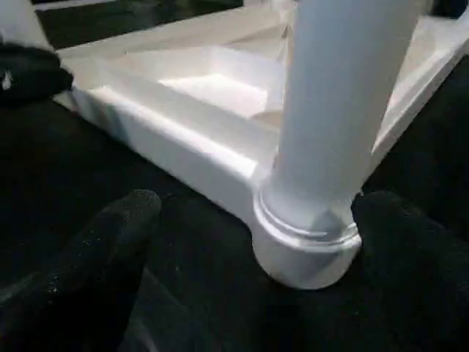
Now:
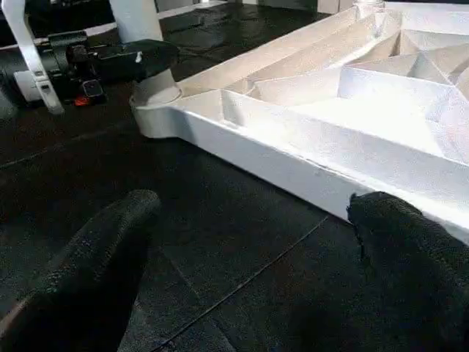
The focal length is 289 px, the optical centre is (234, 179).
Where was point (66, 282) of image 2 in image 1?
on the gripper
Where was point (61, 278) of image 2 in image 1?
on the gripper
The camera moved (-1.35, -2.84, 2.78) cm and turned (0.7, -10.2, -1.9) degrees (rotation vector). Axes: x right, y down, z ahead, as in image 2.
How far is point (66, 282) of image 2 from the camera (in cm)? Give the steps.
In image 1: it moves with the camera, so can't triangulate
Depth by eye ≈ 6.0 cm
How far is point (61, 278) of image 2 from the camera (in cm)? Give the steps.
In image 1: it moves with the camera, so can't triangulate
Depth by eye ≈ 6.0 cm
